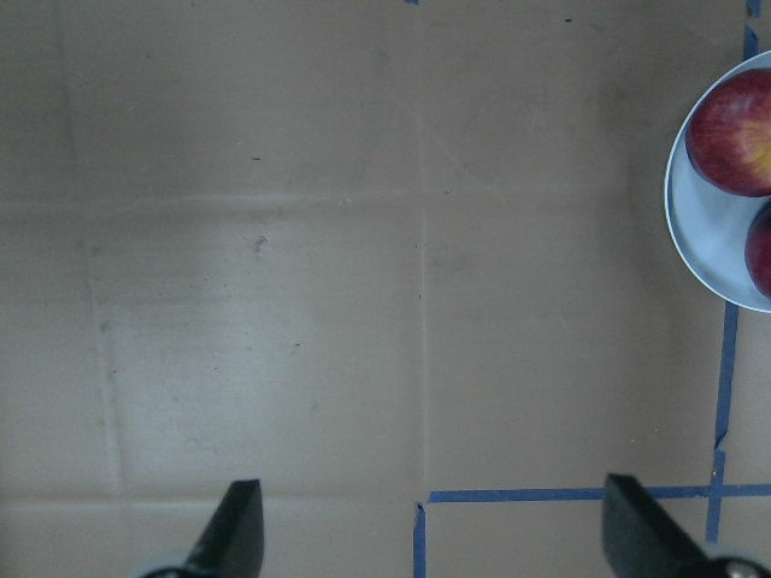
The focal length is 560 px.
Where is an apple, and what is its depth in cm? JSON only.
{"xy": [729, 127], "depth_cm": 33.5}
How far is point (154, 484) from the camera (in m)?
0.45
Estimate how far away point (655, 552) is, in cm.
11.6
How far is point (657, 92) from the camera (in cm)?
39.5
